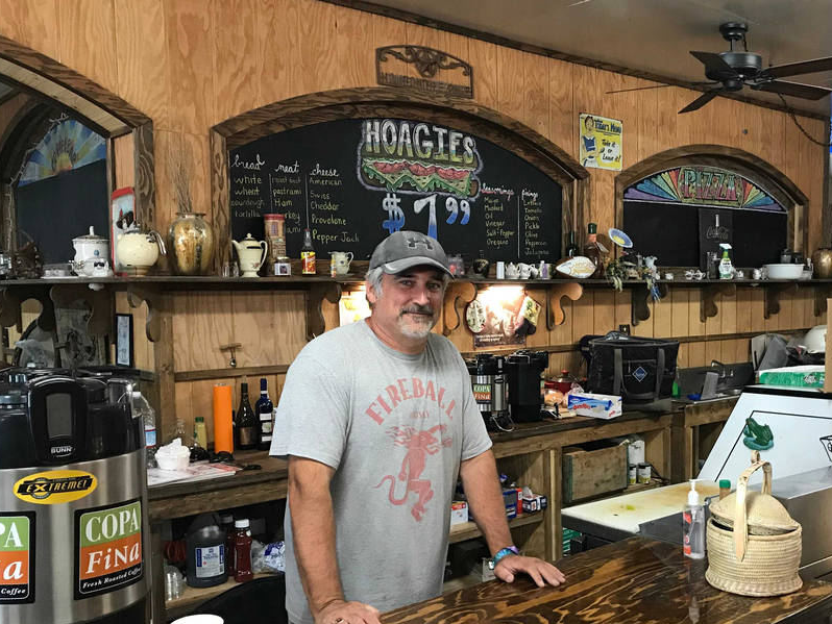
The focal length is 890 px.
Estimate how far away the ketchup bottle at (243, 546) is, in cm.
379.1
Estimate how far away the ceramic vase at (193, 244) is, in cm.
378.3
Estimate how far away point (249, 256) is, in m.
4.023
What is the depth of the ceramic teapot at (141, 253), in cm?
366.2
